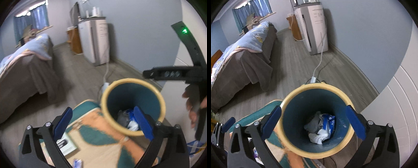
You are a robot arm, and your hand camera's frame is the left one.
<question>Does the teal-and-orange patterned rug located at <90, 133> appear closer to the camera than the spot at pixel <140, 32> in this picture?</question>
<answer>Yes.</answer>
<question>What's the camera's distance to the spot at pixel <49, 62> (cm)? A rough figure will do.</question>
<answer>That's 67 cm.</answer>
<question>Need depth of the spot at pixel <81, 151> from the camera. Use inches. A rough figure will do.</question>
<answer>The spot at pixel <81, 151> sits about 7 in away.</answer>
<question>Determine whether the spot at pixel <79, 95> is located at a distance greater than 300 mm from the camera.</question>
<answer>Yes.</answer>
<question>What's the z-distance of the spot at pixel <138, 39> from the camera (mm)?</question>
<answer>It's roughly 545 mm from the lens.</answer>
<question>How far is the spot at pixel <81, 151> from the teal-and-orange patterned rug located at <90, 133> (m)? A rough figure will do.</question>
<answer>I'd say 0.07 m.</answer>
